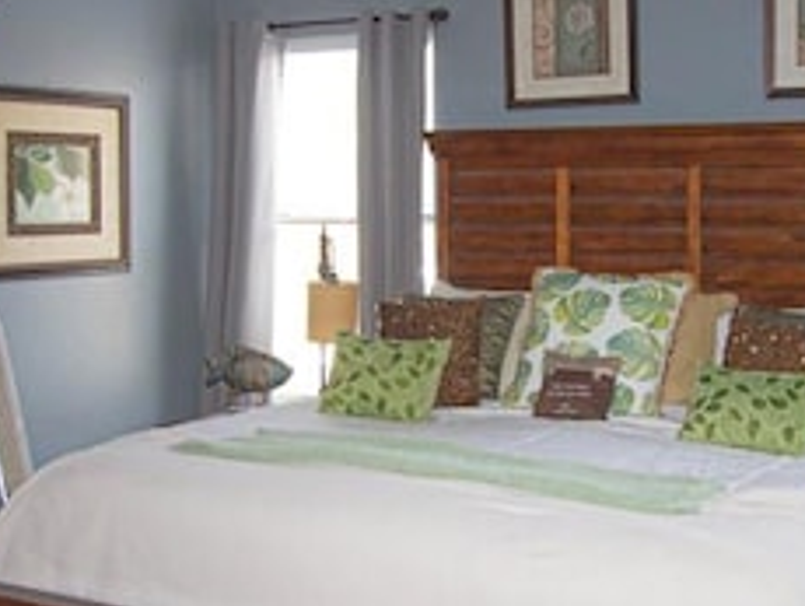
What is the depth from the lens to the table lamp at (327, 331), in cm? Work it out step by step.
Edge pixels: (323, 280), (323, 386)
Real span parallel to the image plane: about 38.7 cm
Span in the image = 386 - 280 = 106 px
Focal length: about 1550 px
Distance from the camera = focal length * real span / span in the image = 1550 * 38.7 / 106 = 565.9 cm
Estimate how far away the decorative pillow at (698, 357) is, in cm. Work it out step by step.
Edge pixels: (714, 292), (672, 414)
Real span parallel to the image plane: about 40.2 cm
Span in the image = sqrt((714 - 672)^2 + (414 - 292)^2) = 129 px
Distance from the camera = focal length * real span / span in the image = 1550 * 40.2 / 129 = 483.0 cm
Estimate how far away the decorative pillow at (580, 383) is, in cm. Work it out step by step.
Edge pixels: (538, 387), (616, 387)
Real span parallel to the image plane: about 23.4 cm
Span in the image = 616 - 538 = 78 px
Distance from the camera = focal length * real span / span in the image = 1550 * 23.4 / 78 = 465.0 cm
